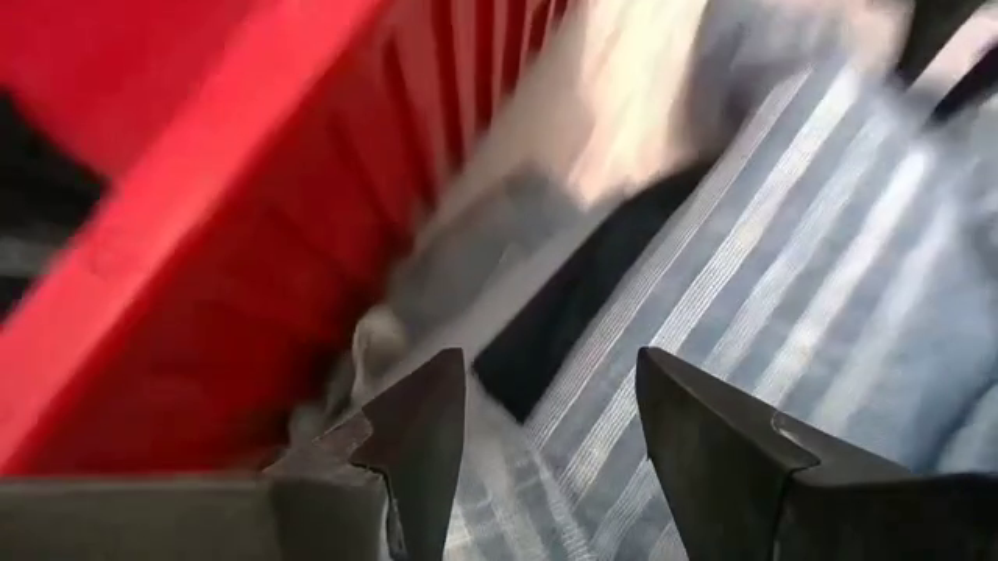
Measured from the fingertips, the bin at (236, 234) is 7.9 cm away.
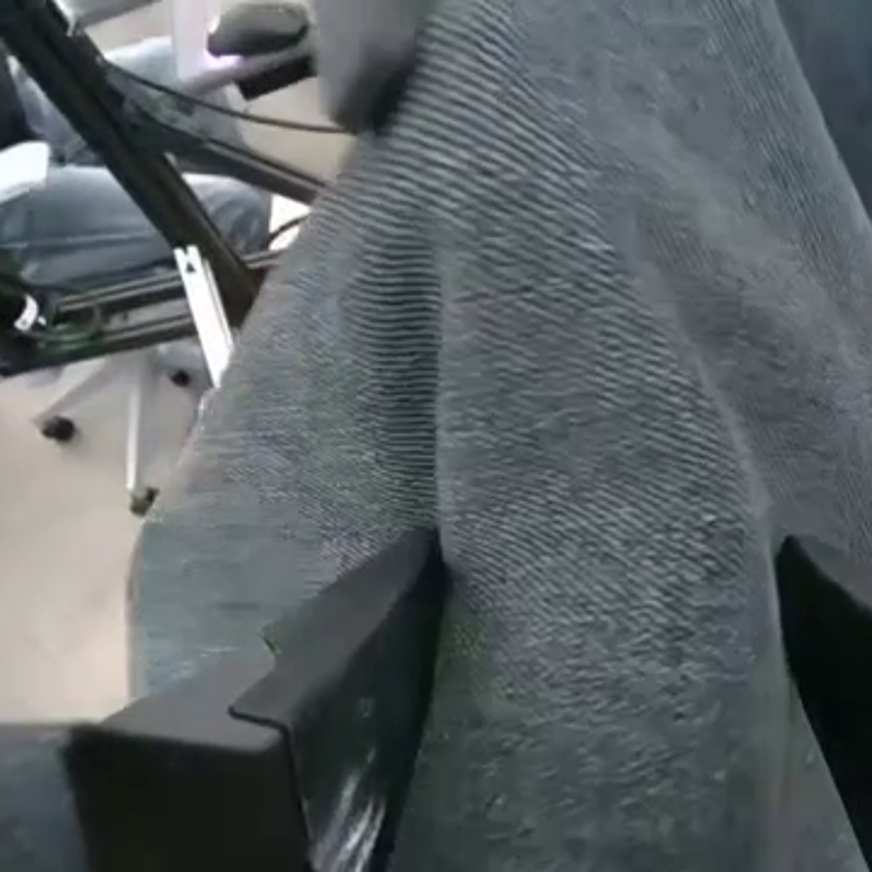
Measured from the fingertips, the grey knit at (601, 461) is 2.0 cm away.
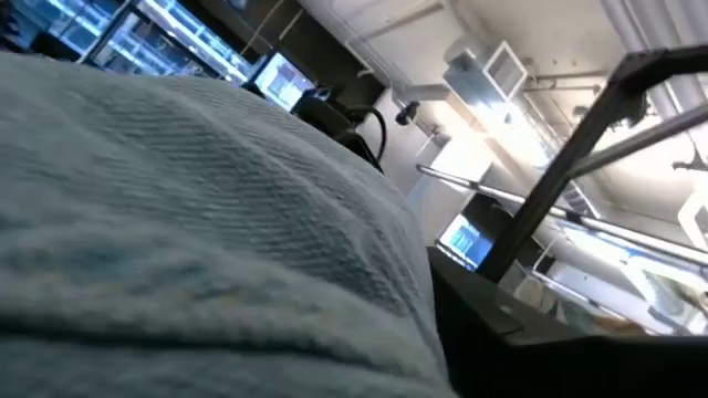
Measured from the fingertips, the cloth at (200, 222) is 6.5 cm away.
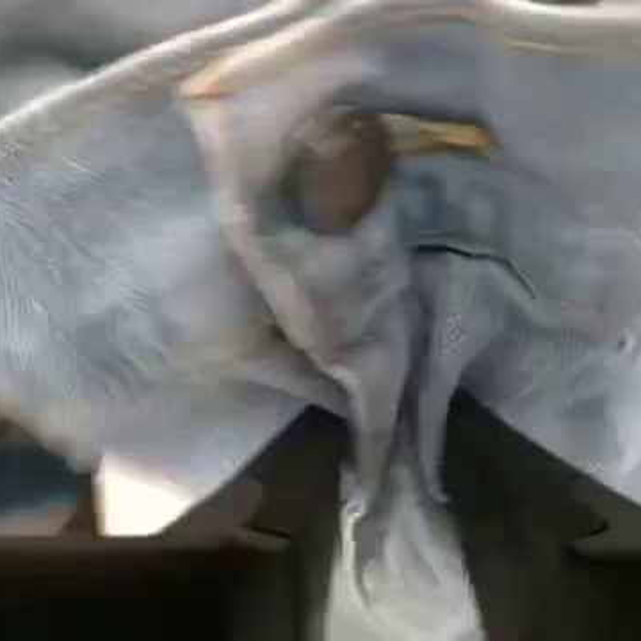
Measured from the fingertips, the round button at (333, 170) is 4.8 cm away.
